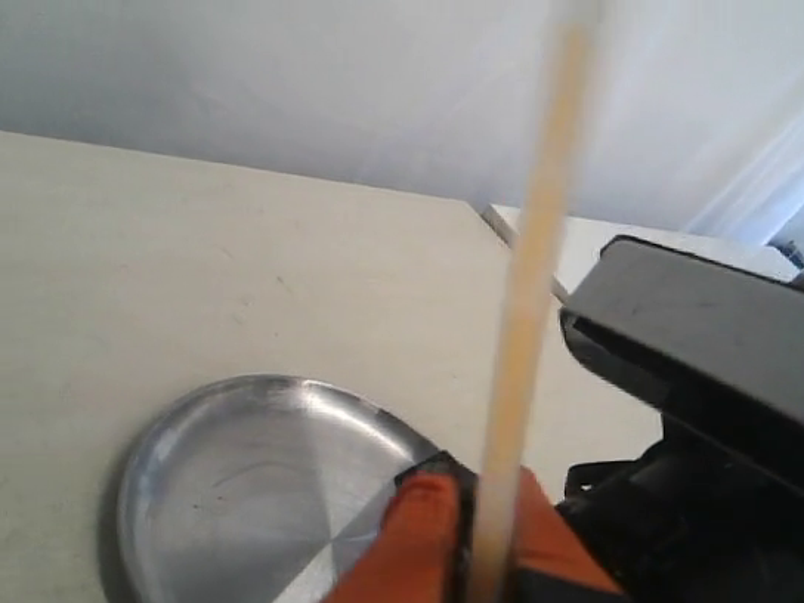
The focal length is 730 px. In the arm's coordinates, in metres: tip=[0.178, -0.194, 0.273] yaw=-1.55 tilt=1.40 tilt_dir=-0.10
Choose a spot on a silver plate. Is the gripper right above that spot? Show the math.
Silver plate: at (253, 504)
Where the gripper would land: below the image
Offset right in the image ≈ 0.025 m
Offset up in the image ≈ 0.232 m
Image right, in the arm's axes = (cos(yaw), sin(yaw)) = (cos(-1.55), sin(-1.55)) = (0.021, -1.000)
Image up, in the arm's axes = (-sin(yaw), cos(yaw)) = (1.000, 0.021)
Move = offset right * image right + offset up * image up = 0.025 * (0.021, -1.000) + 0.232 * (1.000, 0.021) = (0.233, -0.020) m
Goal = tip + move = (0.178, -0.194) + (0.233, -0.020) = (0.411, -0.214) m
Distance to move = sqrt(0.233^2 + (-0.020)^2) = 0.234 m
Lined up (within 0.02 m)? 0.234 >= 0.02, so no
